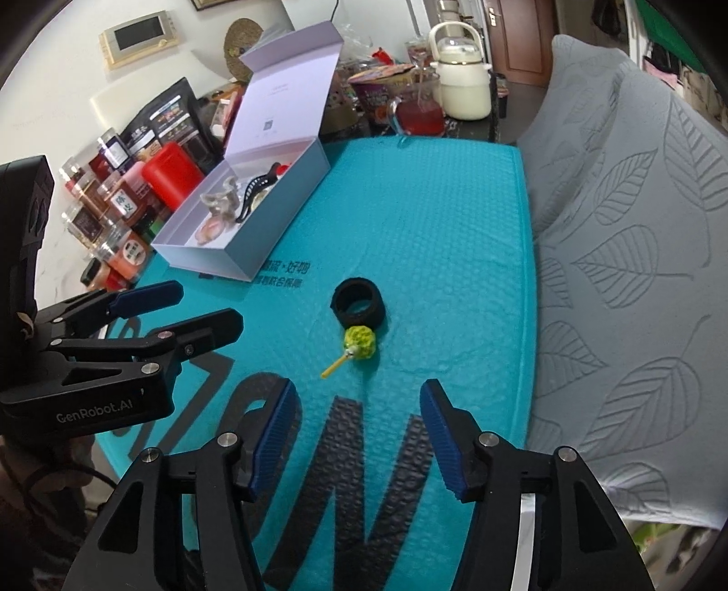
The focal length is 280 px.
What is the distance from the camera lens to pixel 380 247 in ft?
0.914

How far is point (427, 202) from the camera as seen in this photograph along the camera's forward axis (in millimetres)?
291

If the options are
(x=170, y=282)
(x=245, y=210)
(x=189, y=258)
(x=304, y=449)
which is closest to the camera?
(x=170, y=282)

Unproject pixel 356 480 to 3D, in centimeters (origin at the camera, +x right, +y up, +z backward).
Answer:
(-0.1, -12.1, -17.4)

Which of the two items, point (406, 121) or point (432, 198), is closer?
point (432, 198)

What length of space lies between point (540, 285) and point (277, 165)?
0.431 metres

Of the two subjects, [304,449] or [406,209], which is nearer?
[304,449]

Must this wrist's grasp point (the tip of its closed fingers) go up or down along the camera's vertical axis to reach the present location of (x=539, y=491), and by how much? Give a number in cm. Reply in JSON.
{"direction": "down", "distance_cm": 1.9}

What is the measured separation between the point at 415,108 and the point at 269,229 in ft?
0.912

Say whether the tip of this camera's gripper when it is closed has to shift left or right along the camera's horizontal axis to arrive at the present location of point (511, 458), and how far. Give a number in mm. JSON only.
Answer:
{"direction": "right", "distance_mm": 43}

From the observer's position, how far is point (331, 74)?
12.96 inches

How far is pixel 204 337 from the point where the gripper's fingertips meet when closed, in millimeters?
77

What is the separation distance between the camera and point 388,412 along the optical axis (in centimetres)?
19.5

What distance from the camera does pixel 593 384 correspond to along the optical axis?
202mm

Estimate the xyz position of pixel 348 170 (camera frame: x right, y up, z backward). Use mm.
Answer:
(-13, 203, -372)

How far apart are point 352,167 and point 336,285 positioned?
21.1cm

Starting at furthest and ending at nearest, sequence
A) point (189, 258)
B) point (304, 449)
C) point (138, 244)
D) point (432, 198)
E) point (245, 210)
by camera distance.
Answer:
point (138, 244) → point (245, 210) → point (189, 258) → point (432, 198) → point (304, 449)

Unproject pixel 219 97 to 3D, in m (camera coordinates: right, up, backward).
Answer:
(-0.389, 0.597, -0.544)

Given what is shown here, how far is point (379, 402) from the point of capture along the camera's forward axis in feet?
0.659

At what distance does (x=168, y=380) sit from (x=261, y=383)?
16.1 cm

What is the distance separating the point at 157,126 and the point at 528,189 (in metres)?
0.868

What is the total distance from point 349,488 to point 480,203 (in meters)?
0.294

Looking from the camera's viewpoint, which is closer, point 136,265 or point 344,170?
point 344,170

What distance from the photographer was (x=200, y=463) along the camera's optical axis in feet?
0.201

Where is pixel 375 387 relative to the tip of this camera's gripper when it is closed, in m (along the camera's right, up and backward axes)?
(0.013, -0.022, -0.079)

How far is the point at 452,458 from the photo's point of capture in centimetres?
7.4

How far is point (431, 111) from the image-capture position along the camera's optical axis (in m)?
0.332
